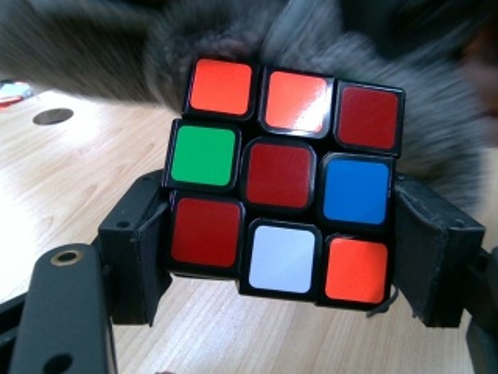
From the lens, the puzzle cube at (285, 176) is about 3.4 in away.
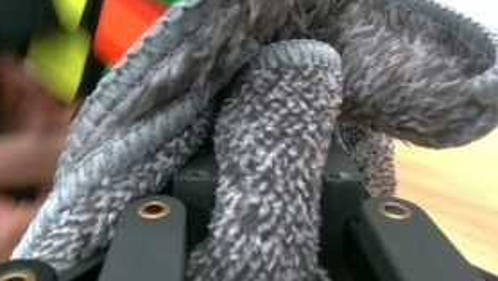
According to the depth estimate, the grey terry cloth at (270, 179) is 2.8 in from the camera.
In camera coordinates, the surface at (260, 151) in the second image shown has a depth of 2.9 in.
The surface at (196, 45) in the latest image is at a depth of 2.8 in.
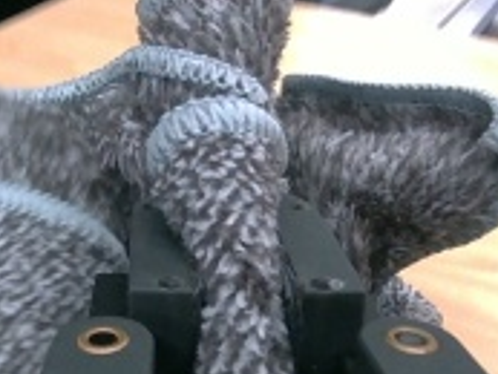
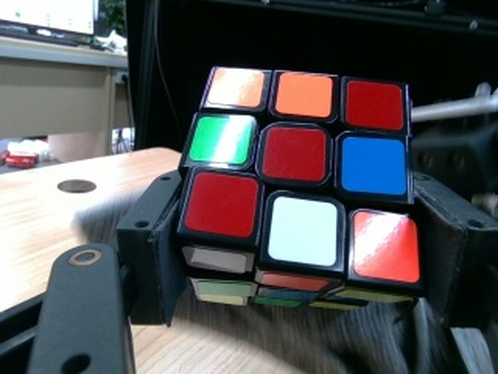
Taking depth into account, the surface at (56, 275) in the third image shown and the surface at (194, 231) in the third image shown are 1.0 in apart.
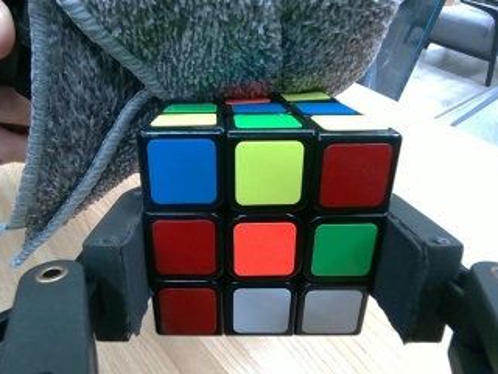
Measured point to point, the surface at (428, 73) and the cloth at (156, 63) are 121.5 in apart.
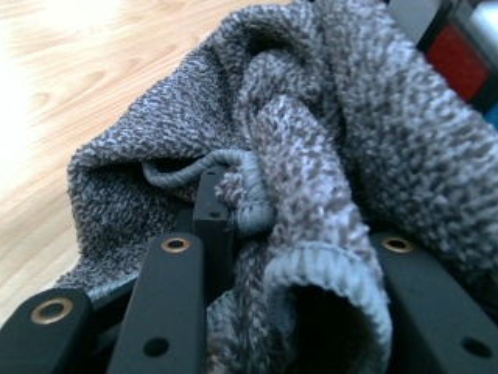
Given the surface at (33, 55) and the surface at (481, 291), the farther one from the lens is the surface at (33, 55).
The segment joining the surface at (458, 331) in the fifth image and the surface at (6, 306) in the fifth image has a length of 9.0 in.
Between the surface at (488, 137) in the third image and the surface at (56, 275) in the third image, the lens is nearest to the surface at (56, 275) in the third image.
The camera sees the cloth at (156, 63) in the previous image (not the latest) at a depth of 4.1 in.
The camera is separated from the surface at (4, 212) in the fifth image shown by 9.7 in.
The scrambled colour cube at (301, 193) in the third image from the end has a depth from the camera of 3.3 in.
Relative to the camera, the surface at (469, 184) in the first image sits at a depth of 5.0 in.
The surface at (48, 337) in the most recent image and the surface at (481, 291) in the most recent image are 3.2 in apart.
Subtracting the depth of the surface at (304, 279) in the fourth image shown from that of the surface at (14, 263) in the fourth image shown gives 9.0 in.
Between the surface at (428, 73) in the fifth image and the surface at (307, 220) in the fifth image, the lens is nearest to the surface at (307, 220) in the fifth image.
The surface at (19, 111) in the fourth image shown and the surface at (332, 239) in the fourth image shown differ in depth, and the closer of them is the surface at (332, 239) in the fourth image shown.
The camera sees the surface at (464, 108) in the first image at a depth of 4.7 in.
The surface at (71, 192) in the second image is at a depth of 2.8 in.
